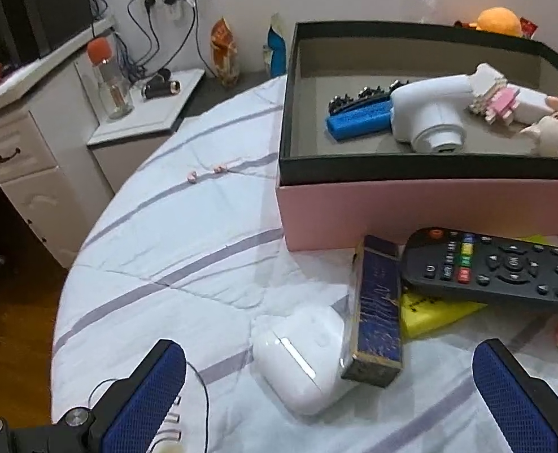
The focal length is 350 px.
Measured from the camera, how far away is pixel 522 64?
0.932 ft

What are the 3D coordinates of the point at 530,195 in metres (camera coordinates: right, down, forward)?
(0.131, -0.018, 0.147)

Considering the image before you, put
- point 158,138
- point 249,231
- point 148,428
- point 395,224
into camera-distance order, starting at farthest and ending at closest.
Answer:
1. point 158,138
2. point 249,231
3. point 395,224
4. point 148,428

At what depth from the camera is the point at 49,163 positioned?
785 mm

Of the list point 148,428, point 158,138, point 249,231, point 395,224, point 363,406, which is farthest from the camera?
point 158,138

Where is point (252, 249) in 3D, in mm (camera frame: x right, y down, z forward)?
(-15, 12, 191)

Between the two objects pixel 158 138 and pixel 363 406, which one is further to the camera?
pixel 158 138

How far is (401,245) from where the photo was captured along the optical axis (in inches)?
7.09

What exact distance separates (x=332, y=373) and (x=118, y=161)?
40.13 inches

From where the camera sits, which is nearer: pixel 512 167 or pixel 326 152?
pixel 512 167

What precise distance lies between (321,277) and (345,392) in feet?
0.207

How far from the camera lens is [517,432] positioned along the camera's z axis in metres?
0.063

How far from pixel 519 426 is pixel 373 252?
0.349 ft

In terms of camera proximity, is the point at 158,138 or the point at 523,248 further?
the point at 158,138

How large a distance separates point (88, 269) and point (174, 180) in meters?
0.087

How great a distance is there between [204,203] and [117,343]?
103 mm

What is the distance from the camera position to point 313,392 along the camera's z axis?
12.2 centimetres

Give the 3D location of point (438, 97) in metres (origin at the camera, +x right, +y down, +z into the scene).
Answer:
(0.098, -0.083, 0.192)

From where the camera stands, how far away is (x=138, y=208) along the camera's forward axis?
0.748ft

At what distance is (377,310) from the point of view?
0.426 ft

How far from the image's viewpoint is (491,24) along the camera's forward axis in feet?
2.466

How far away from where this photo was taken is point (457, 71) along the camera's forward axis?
307mm

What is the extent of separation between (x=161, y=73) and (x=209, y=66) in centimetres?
17.1
